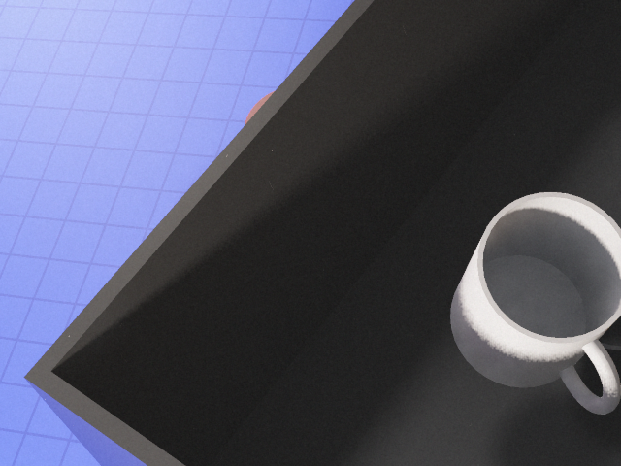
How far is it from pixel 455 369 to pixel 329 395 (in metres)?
0.091

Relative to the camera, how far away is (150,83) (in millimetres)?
1198

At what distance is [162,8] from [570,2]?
0.362 metres

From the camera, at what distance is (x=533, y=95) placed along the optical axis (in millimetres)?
1093

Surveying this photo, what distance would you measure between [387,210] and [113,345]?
276mm

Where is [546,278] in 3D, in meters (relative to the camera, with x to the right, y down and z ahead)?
(0.150, 0.029, 0.888)

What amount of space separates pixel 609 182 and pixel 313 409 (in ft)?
0.905

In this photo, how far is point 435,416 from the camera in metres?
0.963

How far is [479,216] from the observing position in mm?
1043

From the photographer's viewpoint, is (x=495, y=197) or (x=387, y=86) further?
(x=495, y=197)

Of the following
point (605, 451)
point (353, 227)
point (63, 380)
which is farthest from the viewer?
point (353, 227)

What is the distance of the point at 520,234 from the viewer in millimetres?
852

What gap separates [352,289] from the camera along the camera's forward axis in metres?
1.034

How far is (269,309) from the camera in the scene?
95.5cm

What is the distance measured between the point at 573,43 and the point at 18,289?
1.581ft

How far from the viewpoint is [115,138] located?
117.3 cm

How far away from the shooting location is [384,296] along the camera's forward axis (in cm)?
102.5

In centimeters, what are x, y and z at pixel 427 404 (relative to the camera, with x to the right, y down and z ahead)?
(8.1, 11.9, 96.9)

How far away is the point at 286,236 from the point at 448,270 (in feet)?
0.497

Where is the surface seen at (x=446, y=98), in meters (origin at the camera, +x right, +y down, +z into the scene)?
(0.100, -0.098, 1.024)

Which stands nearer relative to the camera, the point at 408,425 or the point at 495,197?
the point at 408,425

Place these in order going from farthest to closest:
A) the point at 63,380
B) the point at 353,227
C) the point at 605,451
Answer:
the point at 353,227 > the point at 605,451 > the point at 63,380

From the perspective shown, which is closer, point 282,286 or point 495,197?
point 282,286
